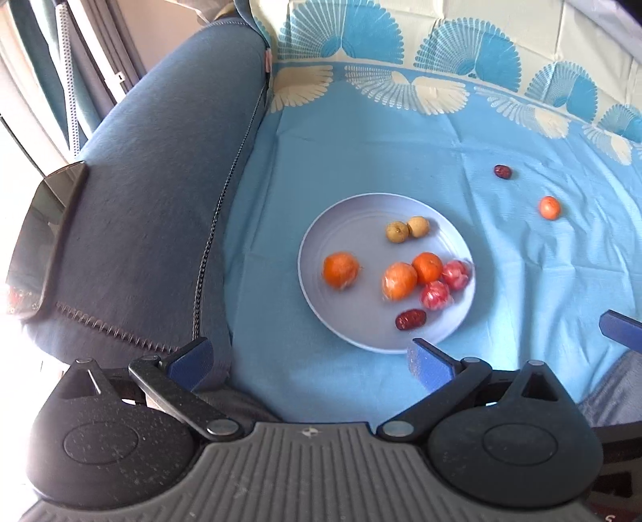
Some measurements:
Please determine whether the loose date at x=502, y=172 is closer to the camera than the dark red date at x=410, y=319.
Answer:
No
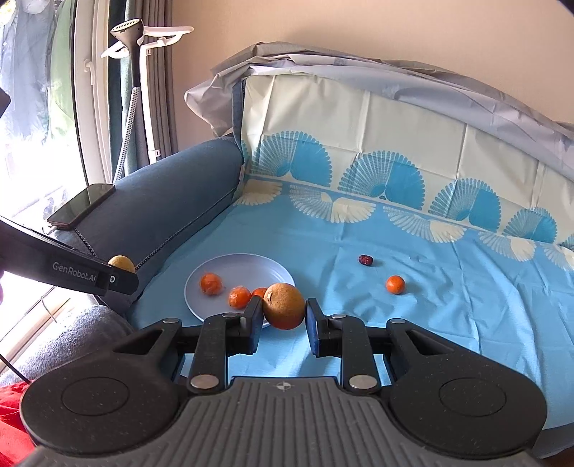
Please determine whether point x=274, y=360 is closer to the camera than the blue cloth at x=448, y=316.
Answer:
Yes
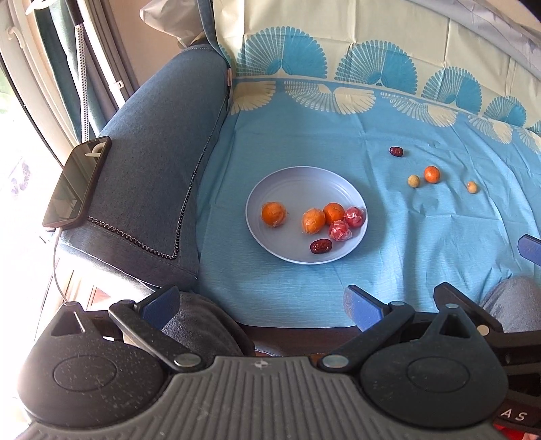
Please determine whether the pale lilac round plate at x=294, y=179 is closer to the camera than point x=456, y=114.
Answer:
Yes
